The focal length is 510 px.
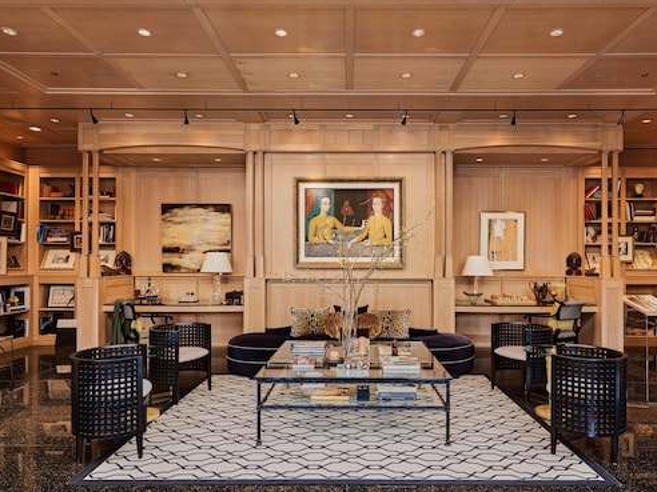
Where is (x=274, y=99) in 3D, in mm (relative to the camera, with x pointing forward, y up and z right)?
(6240, 1757, -642)

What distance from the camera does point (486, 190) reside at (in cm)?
831

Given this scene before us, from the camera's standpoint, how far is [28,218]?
8.81 meters

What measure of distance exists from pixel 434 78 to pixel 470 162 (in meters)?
2.85

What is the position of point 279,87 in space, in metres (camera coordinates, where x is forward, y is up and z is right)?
(5.87, 1.79, -0.54)

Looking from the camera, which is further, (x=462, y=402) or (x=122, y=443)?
(x=462, y=402)

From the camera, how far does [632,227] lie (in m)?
8.60

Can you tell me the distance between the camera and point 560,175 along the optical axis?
8268 millimetres

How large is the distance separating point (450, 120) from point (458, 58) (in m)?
2.09

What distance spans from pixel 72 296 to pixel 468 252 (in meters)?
6.57

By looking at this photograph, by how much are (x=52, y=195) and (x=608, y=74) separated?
8.40m

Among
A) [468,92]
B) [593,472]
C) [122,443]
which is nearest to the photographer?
[593,472]

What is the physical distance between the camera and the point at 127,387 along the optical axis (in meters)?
3.62

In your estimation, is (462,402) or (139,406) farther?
(462,402)

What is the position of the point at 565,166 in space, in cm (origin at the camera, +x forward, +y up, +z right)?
(823, 130, 385)

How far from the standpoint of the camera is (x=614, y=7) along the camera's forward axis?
3.93 meters

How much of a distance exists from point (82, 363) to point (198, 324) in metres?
2.33

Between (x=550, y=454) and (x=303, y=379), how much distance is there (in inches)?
74.2

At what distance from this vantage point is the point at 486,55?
493 centimetres

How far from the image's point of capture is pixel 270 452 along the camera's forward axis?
372cm

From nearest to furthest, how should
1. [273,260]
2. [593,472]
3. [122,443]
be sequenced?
[593,472]
[122,443]
[273,260]

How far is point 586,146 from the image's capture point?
705cm

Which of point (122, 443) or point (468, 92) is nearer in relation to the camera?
point (122, 443)
